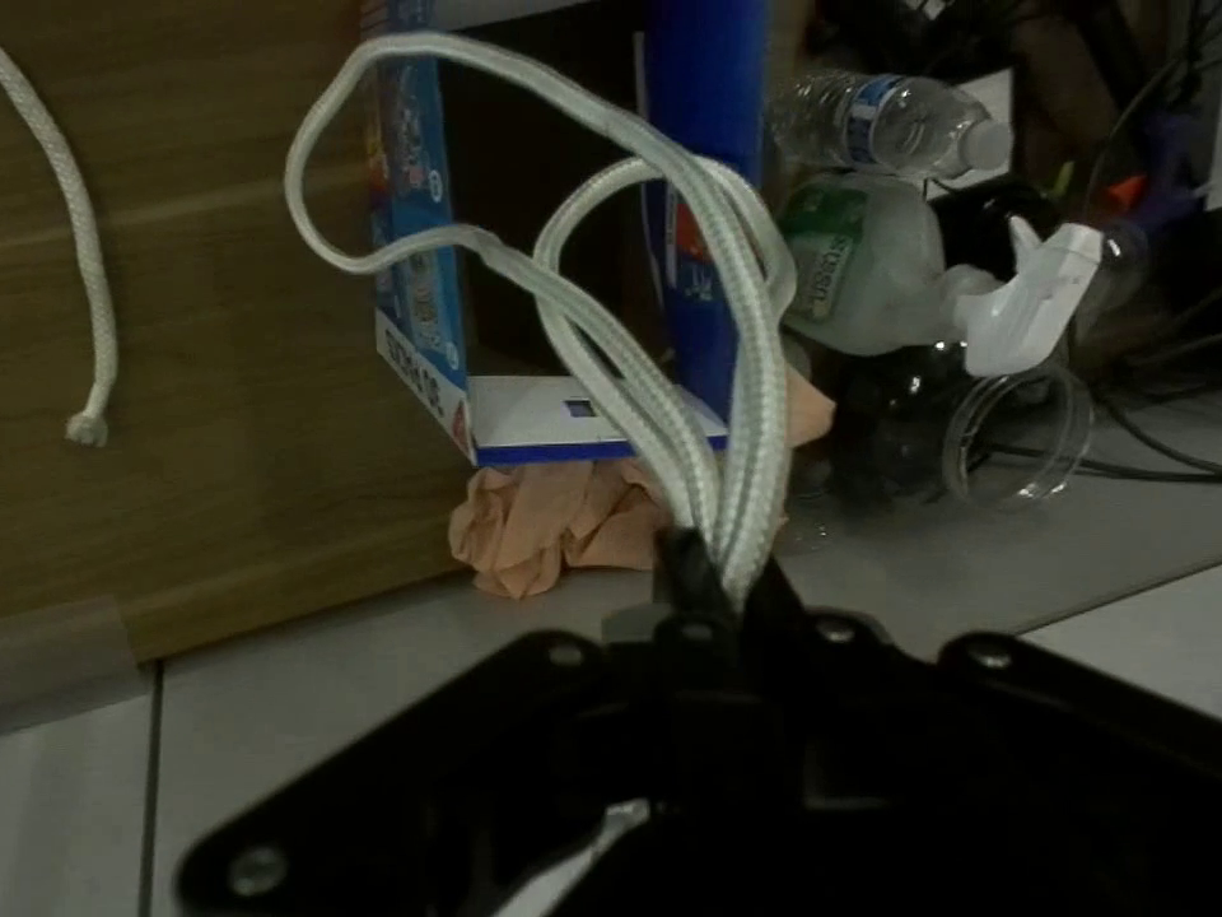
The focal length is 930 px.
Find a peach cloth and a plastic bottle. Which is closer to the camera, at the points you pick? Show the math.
Peach cloth: at (575, 513), depth ≈ 74.8 cm
Plastic bottle: at (899, 125), depth ≈ 58.5 cm
Compare the depths: 58.5 < 74.8
Answer: plastic bottle
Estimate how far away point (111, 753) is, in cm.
67.3
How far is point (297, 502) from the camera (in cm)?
70.5
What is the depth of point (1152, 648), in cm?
67.0
